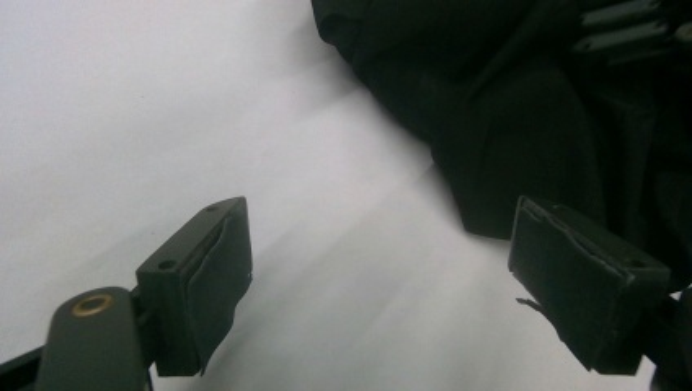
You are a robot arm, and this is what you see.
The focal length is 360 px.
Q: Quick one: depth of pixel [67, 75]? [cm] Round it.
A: 14 cm
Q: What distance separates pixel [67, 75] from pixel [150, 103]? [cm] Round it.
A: 3 cm
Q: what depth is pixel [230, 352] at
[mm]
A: 106 mm
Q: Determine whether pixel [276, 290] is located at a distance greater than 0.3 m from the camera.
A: no
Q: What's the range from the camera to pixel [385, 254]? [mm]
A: 134 mm
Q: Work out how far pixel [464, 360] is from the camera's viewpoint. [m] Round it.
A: 0.12 m
